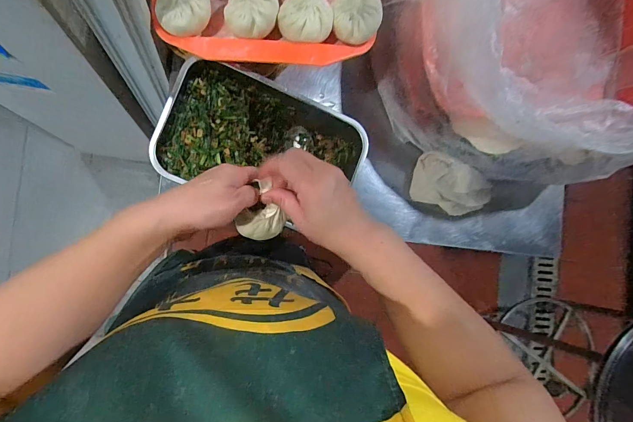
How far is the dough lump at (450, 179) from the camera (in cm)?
60.7
